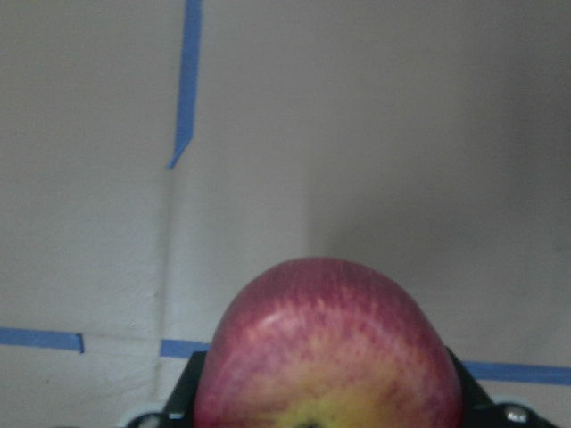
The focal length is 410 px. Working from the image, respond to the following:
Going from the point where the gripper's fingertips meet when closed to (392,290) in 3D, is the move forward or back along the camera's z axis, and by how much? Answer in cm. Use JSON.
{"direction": "back", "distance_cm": 3.3}

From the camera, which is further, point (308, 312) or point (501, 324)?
point (501, 324)

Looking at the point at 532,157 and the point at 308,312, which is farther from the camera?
the point at 532,157

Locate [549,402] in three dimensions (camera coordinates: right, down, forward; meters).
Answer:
(0.142, 0.102, 0.223)

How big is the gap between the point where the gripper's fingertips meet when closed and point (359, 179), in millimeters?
102

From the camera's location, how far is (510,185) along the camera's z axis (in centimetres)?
21.9

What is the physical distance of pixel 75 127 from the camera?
0.230 m

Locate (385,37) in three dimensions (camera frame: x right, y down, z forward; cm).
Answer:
(5.2, -9.4, 22.0)

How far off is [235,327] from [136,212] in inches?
5.23

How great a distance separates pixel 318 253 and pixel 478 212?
8.8cm

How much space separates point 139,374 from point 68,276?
0.222ft

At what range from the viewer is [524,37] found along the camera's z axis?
216 mm

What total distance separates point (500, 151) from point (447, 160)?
28 millimetres

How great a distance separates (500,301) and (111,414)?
22.5cm

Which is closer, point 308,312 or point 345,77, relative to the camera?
point 308,312

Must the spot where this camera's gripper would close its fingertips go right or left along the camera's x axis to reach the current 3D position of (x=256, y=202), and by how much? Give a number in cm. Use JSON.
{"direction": "left", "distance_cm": 2.9}

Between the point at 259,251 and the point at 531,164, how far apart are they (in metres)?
0.152

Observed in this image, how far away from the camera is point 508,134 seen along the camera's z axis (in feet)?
0.717

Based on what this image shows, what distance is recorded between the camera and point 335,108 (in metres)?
0.222

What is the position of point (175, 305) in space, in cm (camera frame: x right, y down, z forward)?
(-6.2, 5.1, 23.1)

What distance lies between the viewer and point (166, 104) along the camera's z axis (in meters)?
0.226

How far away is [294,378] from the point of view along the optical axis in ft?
0.361

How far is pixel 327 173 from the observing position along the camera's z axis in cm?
22.4

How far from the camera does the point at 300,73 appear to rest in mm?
222

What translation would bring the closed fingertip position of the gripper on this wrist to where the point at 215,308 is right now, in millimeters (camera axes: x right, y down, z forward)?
(-51, -5, 69)
